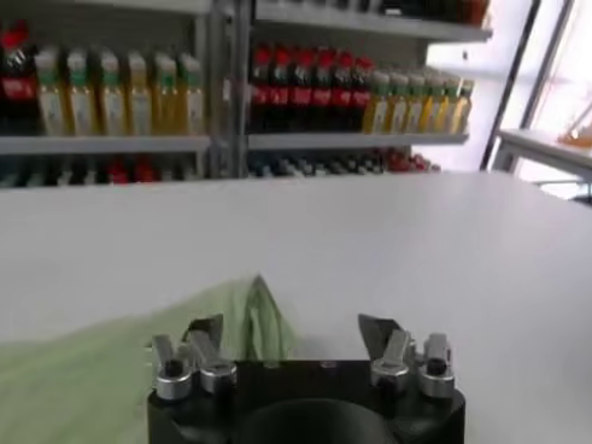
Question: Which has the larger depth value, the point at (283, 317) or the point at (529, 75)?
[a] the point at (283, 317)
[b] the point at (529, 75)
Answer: b

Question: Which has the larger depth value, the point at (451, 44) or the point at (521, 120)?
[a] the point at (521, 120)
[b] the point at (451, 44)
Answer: a

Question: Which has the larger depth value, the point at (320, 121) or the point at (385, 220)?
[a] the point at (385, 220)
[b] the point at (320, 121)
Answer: b

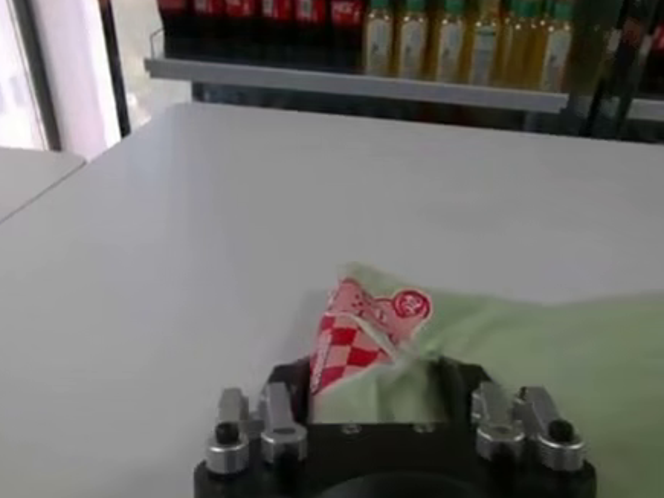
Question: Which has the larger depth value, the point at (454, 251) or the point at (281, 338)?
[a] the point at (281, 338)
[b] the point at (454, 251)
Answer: b

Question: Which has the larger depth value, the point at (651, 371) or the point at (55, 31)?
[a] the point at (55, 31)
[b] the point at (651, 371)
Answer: a

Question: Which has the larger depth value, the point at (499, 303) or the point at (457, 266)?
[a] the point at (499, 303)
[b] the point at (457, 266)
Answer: b

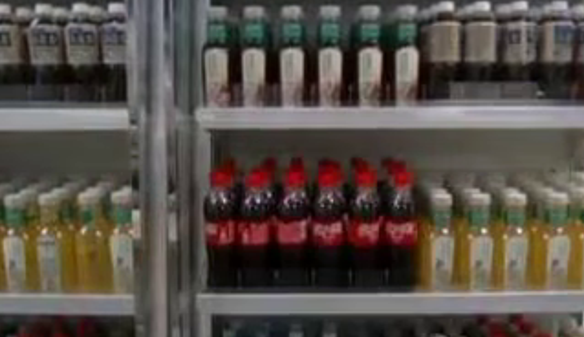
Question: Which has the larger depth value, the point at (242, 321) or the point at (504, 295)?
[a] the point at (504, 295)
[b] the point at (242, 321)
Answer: b

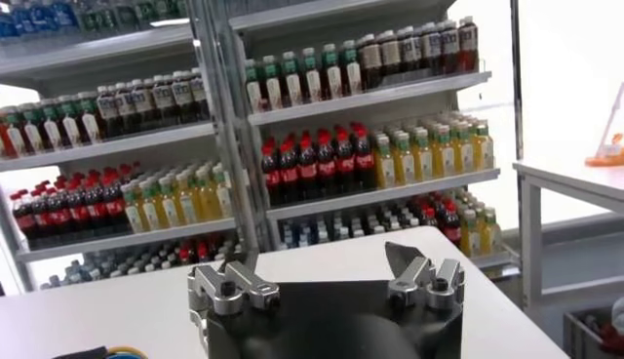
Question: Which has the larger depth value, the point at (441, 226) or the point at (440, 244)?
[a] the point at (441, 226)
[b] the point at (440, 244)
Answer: a

